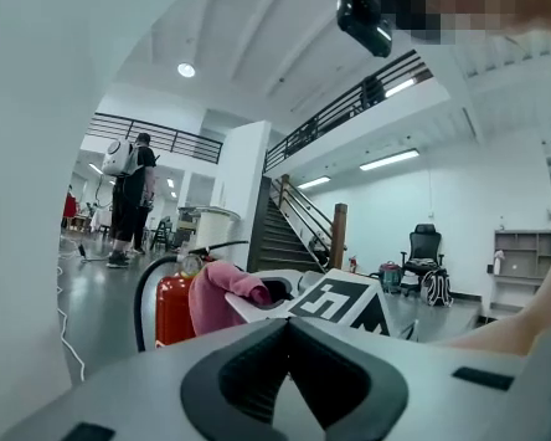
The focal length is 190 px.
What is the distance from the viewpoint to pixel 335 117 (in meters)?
3.990

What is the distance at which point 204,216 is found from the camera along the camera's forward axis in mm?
1725

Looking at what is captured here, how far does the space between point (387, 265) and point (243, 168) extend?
8.356 ft

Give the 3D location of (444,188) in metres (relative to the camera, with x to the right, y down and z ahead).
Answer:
(2.748, -0.577, 2.372)

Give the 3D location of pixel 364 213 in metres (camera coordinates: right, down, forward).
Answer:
(1.945, -0.182, 3.847)

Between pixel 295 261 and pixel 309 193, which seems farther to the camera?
pixel 309 193

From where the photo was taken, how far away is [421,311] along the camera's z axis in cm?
154.4

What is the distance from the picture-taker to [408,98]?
6.261 feet

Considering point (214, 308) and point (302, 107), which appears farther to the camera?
point (302, 107)

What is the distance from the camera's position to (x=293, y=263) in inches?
108.25

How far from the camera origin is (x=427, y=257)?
7.751ft

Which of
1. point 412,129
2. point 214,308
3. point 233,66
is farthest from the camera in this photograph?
point 233,66

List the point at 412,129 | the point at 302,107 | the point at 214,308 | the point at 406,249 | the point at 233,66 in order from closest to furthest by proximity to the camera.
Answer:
the point at 214,308 → the point at 412,129 → the point at 406,249 → the point at 233,66 → the point at 302,107

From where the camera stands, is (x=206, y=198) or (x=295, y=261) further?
(x=206, y=198)

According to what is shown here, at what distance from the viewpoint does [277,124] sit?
698.3 centimetres

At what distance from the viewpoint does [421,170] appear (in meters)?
2.778

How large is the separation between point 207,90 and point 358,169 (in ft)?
18.985

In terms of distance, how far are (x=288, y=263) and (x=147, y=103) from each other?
6.608 meters

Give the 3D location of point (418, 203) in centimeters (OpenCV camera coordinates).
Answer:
(251.1, -34.2, 277.1)

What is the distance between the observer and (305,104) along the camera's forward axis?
6580 millimetres

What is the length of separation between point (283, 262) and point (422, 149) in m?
3.236

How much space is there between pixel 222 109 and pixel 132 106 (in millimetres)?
3010

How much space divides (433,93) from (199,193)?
6.000 metres
